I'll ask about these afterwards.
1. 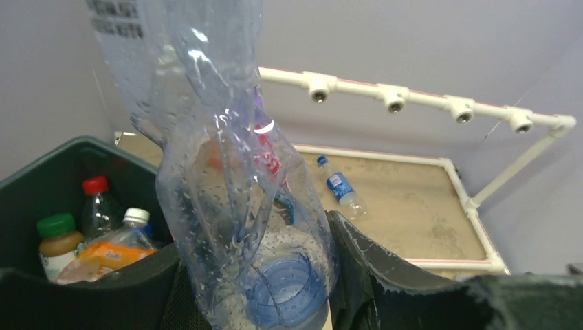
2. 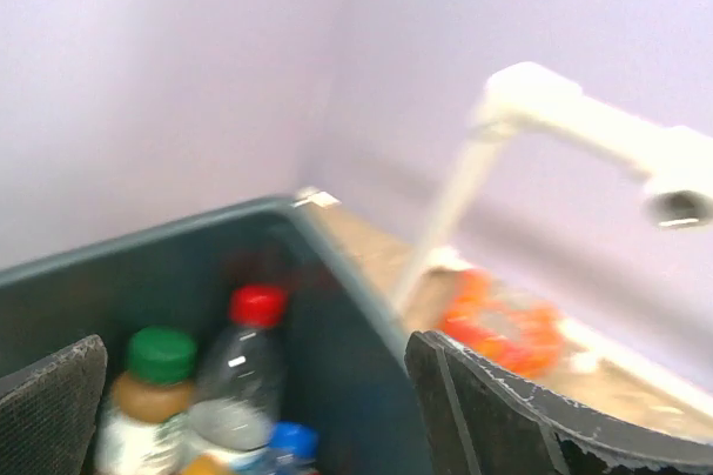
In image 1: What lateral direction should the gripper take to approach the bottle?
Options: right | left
left

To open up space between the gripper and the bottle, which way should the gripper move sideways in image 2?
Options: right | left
right

